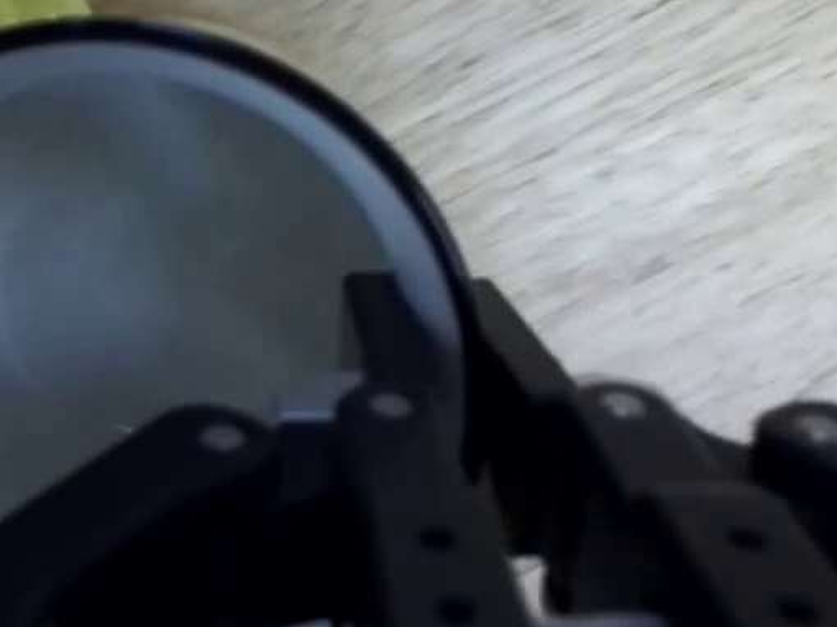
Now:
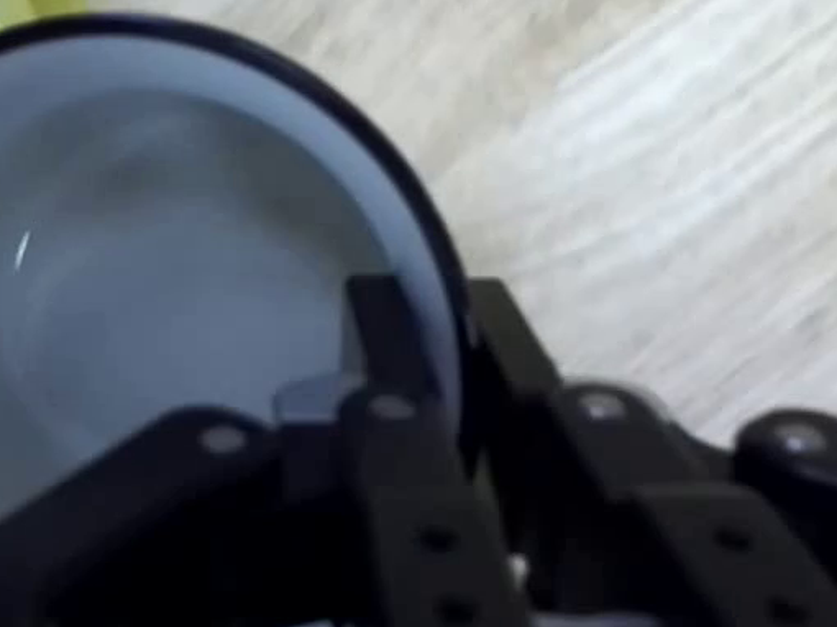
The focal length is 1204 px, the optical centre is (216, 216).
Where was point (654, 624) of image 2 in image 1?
on the gripper
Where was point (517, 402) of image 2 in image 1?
on the gripper
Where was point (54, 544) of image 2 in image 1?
on the gripper
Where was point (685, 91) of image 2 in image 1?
out of view
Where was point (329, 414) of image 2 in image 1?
on the gripper
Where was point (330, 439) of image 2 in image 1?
on the gripper
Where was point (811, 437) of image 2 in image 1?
on the gripper
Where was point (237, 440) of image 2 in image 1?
on the gripper
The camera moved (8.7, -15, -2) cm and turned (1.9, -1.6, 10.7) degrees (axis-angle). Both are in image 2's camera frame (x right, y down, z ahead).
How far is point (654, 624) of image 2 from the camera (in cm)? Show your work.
In image 1: it moves with the camera, so can't triangulate
Estimated depth ~ 9.7 cm
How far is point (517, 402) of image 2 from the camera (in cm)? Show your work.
In image 1: it moves with the camera, so can't triangulate
Estimated depth ~ 13.6 cm
